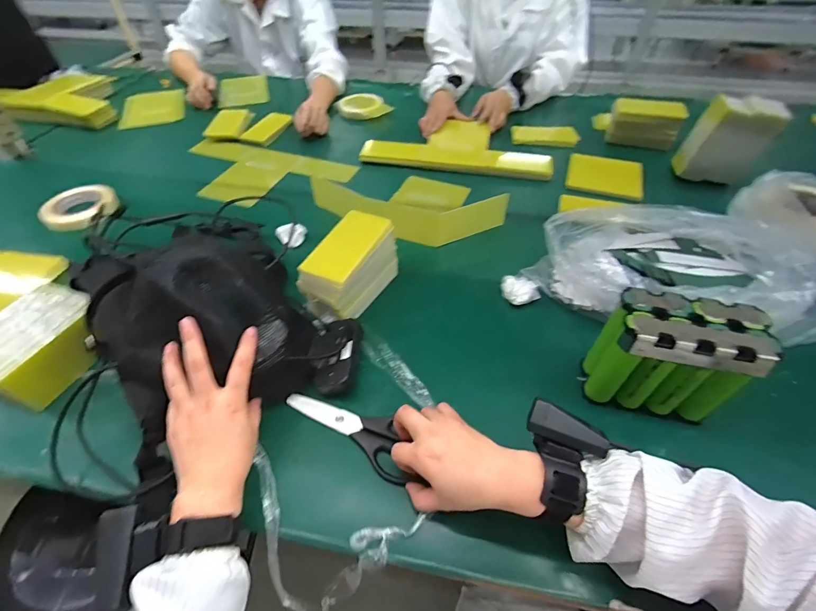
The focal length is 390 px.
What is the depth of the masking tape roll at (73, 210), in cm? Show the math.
Opposite edges: (41, 223), (116, 193)
Real size ~ 16.1 cm
Size in pixels = sqrt((116 - 41)**2 + (223 - 193)**2) = 81 px
Distance = focal length * real size / size in pixels = 390 * 16.1 / 81 = 77.5 cm
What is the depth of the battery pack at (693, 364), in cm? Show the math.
Opposite edges: (593, 343), (770, 372)
Real size ~ 20.6 cm
Size in pixels = sqrt((770 - 593)**2 + (372 - 343)**2) = 179 px
Distance = focal length * real size / size in pixels = 390 * 20.6 / 179 = 44.9 cm
